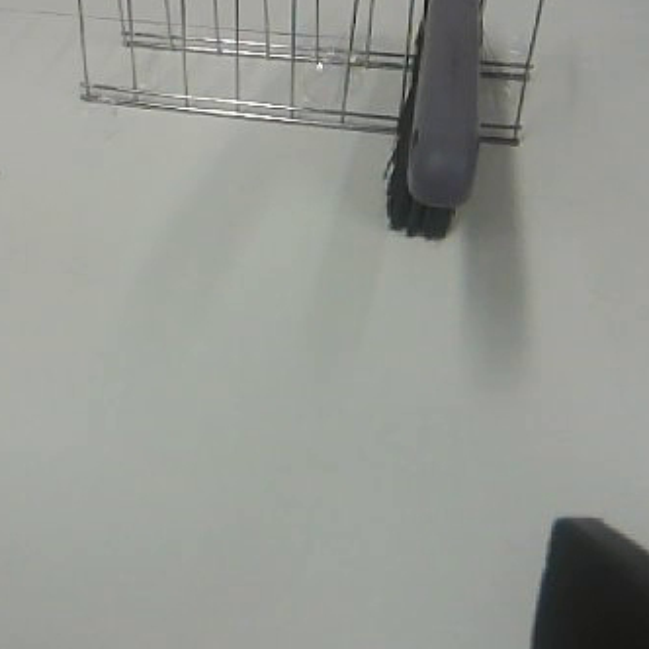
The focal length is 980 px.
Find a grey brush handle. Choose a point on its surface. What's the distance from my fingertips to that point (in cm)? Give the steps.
Where the fingertips would meet: pixel (230, 588), depth ≈ 12.0 cm
Grey brush handle: pixel (444, 131), depth ≈ 41.0 cm
Ahead = object depth - fingertip depth = 41.0 - 12.0 = 29.0 cm
Right of the fingertips ≈ 9.0 cm
Down from the fingertips ≈ -11.6 cm
Straight-line distance = √(ahead² + right² + down²) = √(29.0² + 9.0² + (-11.6)²) = 32.5 cm
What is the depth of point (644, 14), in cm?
73.9
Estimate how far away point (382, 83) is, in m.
0.684
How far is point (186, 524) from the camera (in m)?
0.426
